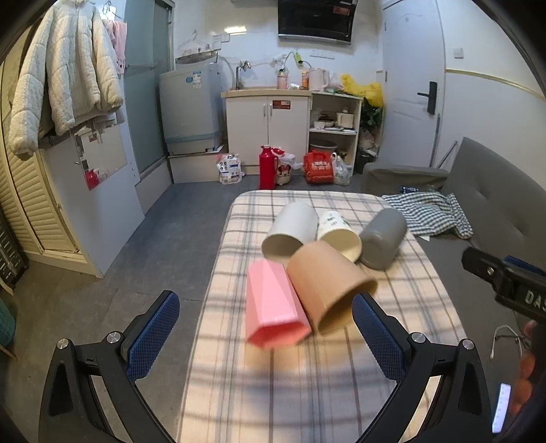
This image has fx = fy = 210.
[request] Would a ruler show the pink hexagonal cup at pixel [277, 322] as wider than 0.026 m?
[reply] yes
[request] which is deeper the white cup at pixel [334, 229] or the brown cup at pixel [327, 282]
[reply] The white cup is further away.
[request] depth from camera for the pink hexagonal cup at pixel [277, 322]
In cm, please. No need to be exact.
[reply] About 19 cm.
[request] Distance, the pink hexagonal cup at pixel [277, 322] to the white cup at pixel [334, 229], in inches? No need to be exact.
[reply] Best guess: 6 in.
